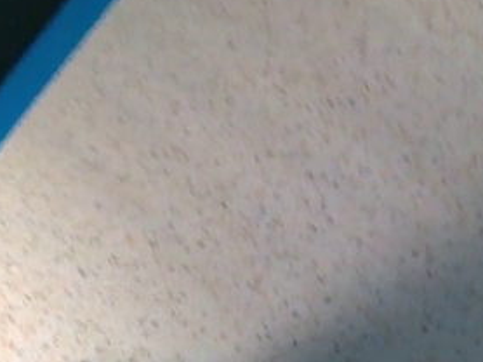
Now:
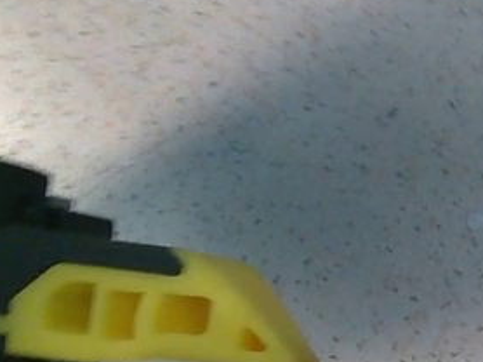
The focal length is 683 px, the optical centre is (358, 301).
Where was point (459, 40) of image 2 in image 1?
out of view
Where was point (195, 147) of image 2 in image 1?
out of view
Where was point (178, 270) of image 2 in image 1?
moved
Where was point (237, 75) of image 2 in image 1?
[351, 292]
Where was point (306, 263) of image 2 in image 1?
out of view
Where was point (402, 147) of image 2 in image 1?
out of view
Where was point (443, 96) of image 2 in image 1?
out of view
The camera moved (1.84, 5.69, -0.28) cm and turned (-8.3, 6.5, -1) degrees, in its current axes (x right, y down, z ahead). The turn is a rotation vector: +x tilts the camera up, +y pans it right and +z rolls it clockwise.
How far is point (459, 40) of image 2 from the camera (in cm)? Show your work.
In image 1: out of view, so can't triangulate
Estimated depth ~ 29.8 cm
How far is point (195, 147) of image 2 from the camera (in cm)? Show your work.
In image 1: out of view, so can't triangulate
Estimated depth ~ 33.1 cm
